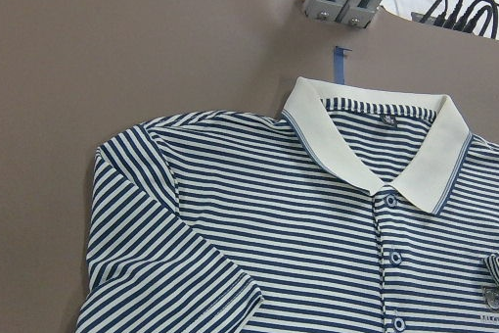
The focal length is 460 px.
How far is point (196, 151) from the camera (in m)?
0.350
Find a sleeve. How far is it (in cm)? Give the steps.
Position in the image: (167, 303)
Opposite edges: (90, 277), (258, 305)
Size in the image = √((258 - 90)² + (305 - 277)²) = 170 px
True size ≈ 11.3 cm
Distance from the camera = focal length · true size / size in the image = 460 · 11.3 / 170 = 30.6 cm
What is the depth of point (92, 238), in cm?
30.5
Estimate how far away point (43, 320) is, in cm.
28.1
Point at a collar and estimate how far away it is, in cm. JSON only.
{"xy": [427, 180], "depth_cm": 39.9}
